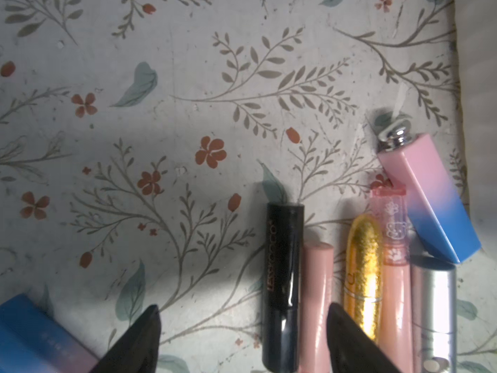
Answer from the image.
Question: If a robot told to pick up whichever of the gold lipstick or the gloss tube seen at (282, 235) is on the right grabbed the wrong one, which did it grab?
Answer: The gloss tube

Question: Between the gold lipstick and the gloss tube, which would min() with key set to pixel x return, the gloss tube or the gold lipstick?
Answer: The gloss tube

